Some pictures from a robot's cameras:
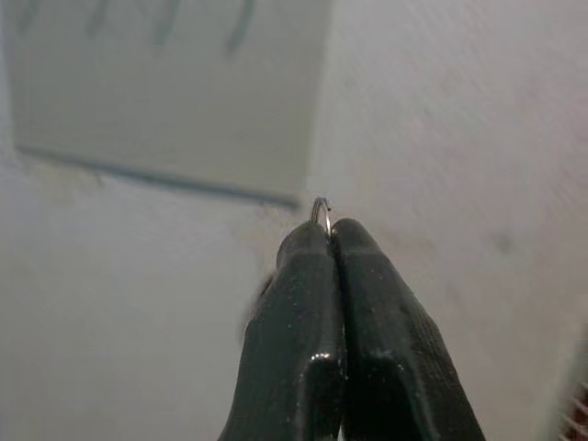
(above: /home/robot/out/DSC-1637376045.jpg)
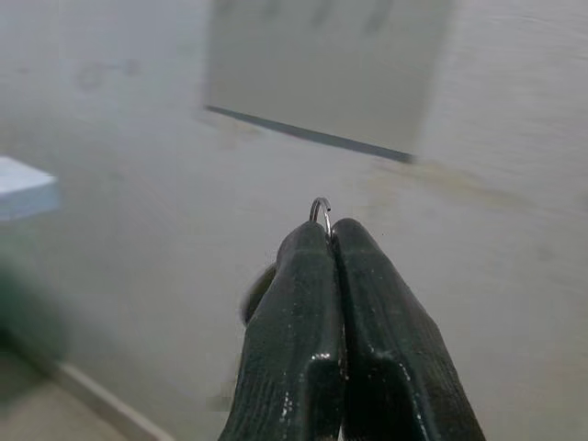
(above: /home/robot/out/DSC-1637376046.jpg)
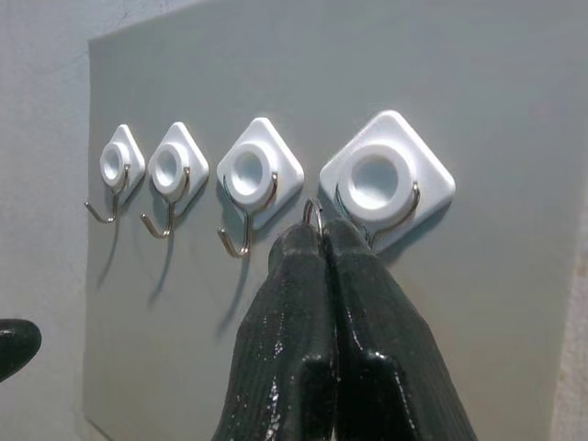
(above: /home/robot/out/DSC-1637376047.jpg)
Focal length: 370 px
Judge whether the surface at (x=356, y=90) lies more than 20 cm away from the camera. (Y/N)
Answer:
N
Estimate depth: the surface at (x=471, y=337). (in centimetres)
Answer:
Around 11.4 cm
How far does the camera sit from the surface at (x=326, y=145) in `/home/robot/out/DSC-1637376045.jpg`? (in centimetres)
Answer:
Around 33.8 cm
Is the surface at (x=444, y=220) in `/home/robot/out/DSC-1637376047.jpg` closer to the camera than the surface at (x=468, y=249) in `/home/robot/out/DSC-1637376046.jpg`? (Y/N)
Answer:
Y
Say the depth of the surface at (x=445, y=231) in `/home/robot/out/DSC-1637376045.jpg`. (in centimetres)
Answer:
Around 33.9 cm
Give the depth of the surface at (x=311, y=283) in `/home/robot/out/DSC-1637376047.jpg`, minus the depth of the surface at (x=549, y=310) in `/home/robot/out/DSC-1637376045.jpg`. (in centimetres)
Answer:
-27.3 cm
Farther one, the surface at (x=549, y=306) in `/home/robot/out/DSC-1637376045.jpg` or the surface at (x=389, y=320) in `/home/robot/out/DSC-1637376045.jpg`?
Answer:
The surface at (x=549, y=306) in `/home/robot/out/DSC-1637376045.jpg`
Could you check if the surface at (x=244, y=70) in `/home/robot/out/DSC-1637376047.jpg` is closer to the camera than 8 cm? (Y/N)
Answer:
N
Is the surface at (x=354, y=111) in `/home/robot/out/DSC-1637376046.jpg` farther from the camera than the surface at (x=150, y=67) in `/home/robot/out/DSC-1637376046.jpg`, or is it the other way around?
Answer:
The surface at (x=150, y=67) in `/home/robot/out/DSC-1637376046.jpg`
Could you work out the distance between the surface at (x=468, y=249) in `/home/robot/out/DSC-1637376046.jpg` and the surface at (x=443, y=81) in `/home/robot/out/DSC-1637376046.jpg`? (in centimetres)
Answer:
Around 17.3 cm
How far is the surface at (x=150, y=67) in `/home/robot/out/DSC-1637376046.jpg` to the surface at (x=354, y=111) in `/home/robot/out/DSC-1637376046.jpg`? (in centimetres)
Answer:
Around 31.8 cm
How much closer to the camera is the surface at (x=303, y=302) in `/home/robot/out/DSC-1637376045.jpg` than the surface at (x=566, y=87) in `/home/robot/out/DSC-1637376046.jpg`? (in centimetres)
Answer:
25.6 cm
